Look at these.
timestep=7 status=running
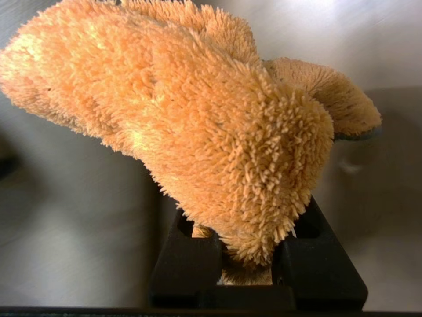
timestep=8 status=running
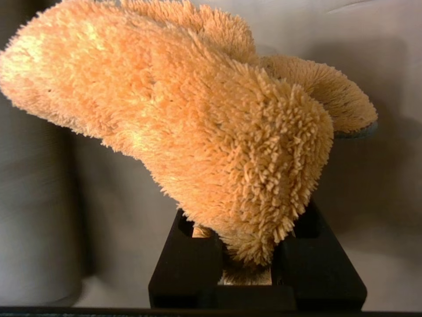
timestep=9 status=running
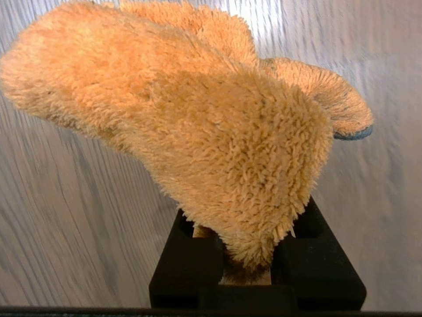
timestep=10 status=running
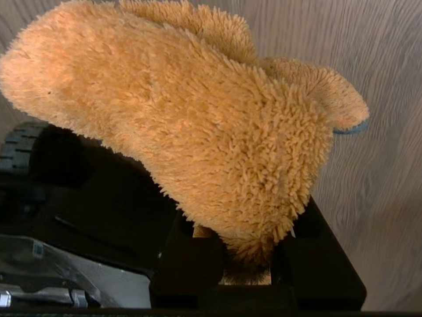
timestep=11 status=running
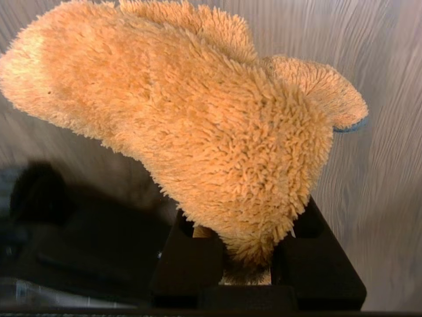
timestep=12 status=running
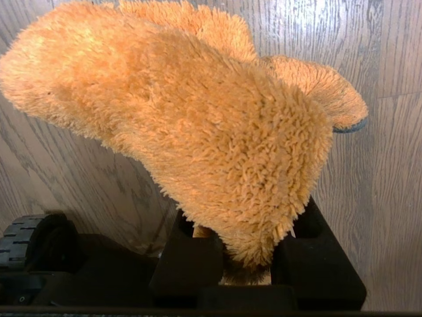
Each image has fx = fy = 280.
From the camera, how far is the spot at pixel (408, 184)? Around 49.4 centimetres
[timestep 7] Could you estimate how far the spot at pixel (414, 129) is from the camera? Around 15.6 centimetres
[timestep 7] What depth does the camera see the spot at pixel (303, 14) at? Around 17.2 centimetres
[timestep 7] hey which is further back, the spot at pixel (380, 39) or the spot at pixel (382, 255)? The spot at pixel (382, 255)
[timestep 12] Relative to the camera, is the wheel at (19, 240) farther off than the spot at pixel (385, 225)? No
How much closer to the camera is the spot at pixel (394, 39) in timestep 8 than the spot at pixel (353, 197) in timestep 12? 37.8 centimetres
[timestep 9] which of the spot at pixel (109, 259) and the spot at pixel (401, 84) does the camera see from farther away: The spot at pixel (109, 259)
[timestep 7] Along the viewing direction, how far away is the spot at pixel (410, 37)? Around 14.3 centimetres
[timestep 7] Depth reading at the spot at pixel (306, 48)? Around 17.9 centimetres
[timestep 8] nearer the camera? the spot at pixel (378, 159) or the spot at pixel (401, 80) The spot at pixel (401, 80)
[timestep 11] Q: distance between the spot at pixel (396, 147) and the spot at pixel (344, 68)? Around 19.1 centimetres
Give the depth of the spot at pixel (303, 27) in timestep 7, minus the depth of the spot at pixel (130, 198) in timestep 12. -34.7 centimetres
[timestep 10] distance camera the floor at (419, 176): Around 50.5 centimetres
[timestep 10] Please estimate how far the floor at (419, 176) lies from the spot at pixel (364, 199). Around 10.5 centimetres
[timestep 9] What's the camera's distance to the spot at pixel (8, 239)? Around 40.8 centimetres
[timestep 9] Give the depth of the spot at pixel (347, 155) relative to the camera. Around 35.6 centimetres
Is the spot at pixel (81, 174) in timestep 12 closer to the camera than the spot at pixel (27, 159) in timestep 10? No
